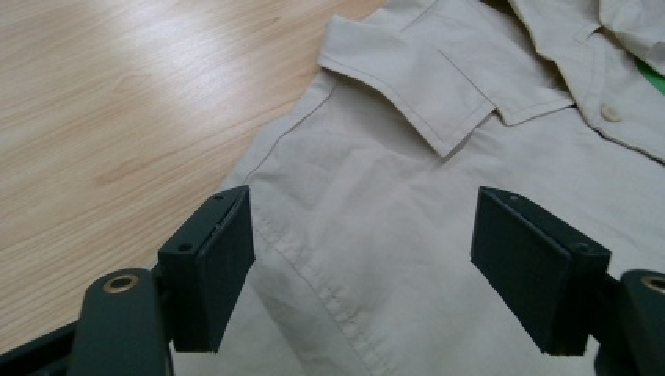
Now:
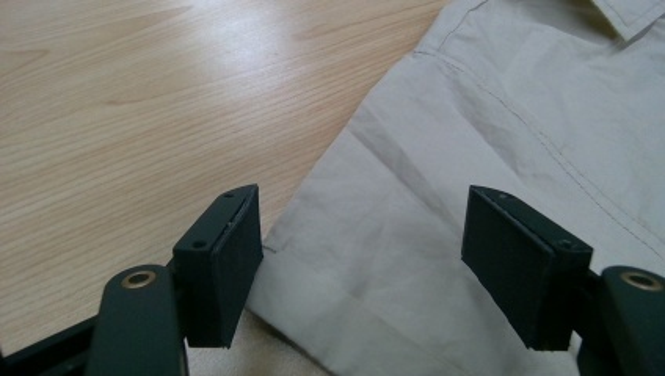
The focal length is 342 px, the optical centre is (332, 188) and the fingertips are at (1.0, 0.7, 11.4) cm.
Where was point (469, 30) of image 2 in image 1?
[274, 165]
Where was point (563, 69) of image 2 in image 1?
[383, 193]
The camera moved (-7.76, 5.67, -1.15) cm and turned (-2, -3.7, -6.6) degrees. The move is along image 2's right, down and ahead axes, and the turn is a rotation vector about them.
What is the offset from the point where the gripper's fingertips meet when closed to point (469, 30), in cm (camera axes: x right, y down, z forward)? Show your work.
Same point in image 1: (274, 165)
Lens distortion: small
Without the rotation = (274, 165) rotated by (2, 3.7, 6.6) degrees = (300, 148)
Disparity in x = 300 - 469 = -169 px
Pixels from centre = 300 - 332 = -32 px
Depth = (focal length * move right - pixels from centre * move ahead) / disparity = (342 * (-7.76) - (-32) * (-1.15)) / (-169) = (-2653.92 - 36.8) / (-169) = -2690.72 / (-169) = 15.9 cm
Right of the camera = (x - centre x) * depth / focal length = (469 - 332) * 15.9 / 342 = 6.4 cm
Down from the camera = (y - centre y) * depth / focal length = (30 - 188) * 15.9 / 342 = -7.3 cm
Offset = (right, down, depth) - fingertips = (6.4, -7.3, 15.9) - (1.0, 0.7, 11.4) = (5.4, -8.0, 4.5) cm
Between the fingers? no
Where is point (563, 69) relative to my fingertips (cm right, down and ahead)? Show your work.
Same point in image 1: (383, 193)
Lens distortion: small
Without the rotation = (383, 193) rotated by (2, 3.7, 6.6) degrees = (406, 188)
Disparity in x = 406 - 563 = -157 px
Pixels from centre = 406 - 332 = 74 px
Depth = (focal length * move right - pixels from centre * move ahead) / disparity = (342 * (-7.76) - 74 * (-1.15)) / (-157) = (-2653.92 - (-85.1)) / (-157) = -2568.82 / (-157) = 16.4 cm
Right of the camera ≈ 11.3 cm
Down from the camera ≈ -5.7 cm
Offset = (right, down, depth) - fingertips = (11.3, -5.7, 16.4) - (1.0, 0.7, 11.4) = (10.3, -6.4, 5.0) cm
Between the fingers? no
